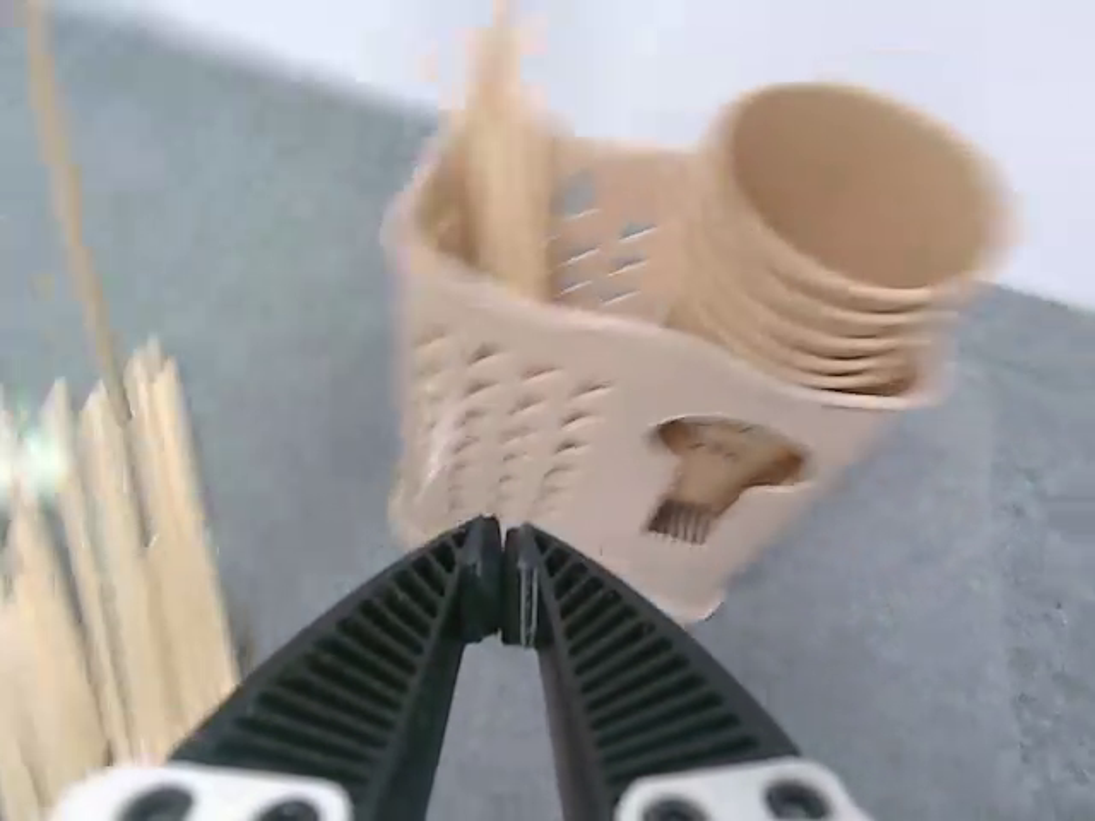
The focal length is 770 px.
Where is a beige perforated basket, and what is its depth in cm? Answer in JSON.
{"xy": [544, 409], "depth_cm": 22.8}
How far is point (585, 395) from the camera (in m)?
0.22
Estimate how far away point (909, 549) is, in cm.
36.2
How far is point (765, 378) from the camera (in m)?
0.19
